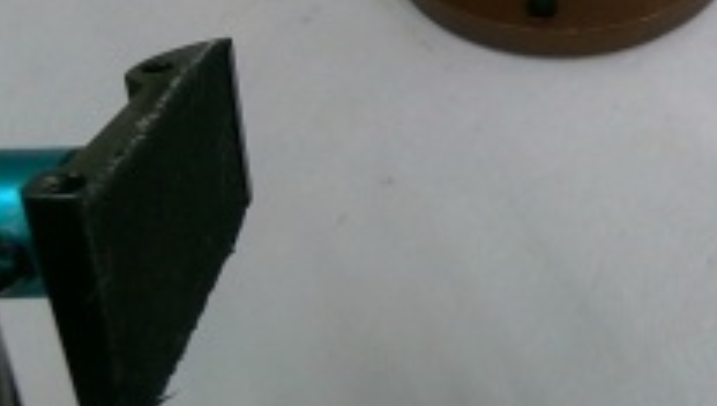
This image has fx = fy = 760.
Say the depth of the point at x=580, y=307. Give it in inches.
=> 6.3 in
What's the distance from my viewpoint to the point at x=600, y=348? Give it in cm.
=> 15.6 cm
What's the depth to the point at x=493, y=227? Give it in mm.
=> 173 mm
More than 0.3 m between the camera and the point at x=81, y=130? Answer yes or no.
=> no
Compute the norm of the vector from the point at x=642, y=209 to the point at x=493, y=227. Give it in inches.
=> 1.4 in
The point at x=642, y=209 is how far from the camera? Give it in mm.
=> 168 mm
